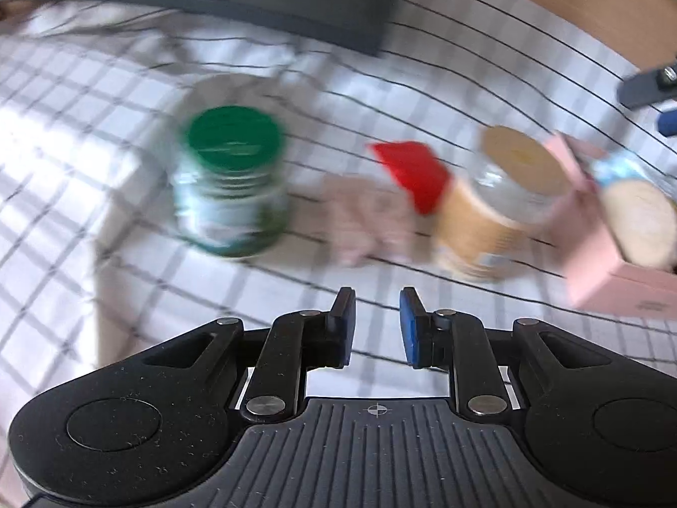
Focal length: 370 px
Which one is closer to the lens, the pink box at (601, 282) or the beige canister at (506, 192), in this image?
Pretty sure it's the beige canister.
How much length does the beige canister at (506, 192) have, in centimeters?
Estimated 11.2 cm.
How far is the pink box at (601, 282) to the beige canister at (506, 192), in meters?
0.136 m
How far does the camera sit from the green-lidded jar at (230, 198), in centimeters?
The depth is 18.9 cm.
